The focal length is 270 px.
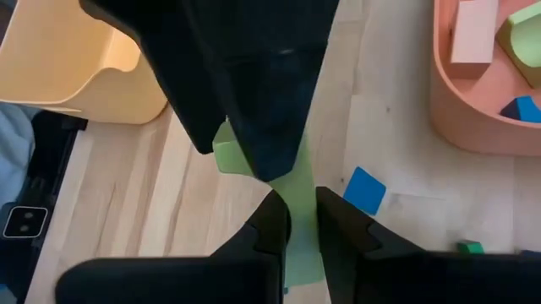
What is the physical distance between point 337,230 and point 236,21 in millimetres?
56

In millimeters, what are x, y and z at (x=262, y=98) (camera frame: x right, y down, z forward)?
(-2, -13, 65)

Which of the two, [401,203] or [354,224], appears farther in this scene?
[401,203]

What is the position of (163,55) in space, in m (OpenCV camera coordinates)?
(-0.044, -0.040, 0.109)

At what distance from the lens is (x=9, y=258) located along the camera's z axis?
1.345ft

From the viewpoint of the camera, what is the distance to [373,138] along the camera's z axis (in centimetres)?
27.5

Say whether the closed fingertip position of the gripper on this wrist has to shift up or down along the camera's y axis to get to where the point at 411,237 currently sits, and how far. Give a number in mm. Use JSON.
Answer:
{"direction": "down", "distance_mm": 58}

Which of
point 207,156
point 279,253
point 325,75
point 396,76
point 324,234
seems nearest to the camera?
point 279,253

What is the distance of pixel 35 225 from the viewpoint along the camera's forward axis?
1.294 feet

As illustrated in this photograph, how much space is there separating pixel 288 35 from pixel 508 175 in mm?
264

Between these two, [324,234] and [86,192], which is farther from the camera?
[86,192]

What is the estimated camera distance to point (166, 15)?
0.356ft

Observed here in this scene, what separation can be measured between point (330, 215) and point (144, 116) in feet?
1.145

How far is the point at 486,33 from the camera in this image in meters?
0.230

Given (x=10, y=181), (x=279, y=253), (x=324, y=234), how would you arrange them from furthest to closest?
(x=10, y=181)
(x=324, y=234)
(x=279, y=253)

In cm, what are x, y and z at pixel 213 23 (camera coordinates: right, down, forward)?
(-1.2, -2.7, 5.6)

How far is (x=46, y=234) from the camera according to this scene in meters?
0.409

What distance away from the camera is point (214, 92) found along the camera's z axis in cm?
12.0

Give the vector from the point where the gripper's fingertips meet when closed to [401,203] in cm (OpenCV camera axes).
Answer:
(11.1, 2.8, 14.4)

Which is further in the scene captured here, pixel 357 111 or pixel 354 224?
pixel 357 111

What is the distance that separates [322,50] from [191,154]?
305 mm

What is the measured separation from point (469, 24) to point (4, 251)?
25.76 inches

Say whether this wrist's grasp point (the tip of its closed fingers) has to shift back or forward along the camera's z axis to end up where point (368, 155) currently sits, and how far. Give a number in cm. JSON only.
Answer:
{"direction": "forward", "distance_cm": 16.4}

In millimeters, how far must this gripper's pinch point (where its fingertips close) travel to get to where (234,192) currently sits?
214

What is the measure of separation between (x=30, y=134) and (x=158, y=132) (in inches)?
12.41

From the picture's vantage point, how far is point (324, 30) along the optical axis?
0.066 meters

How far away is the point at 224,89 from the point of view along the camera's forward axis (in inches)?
2.56
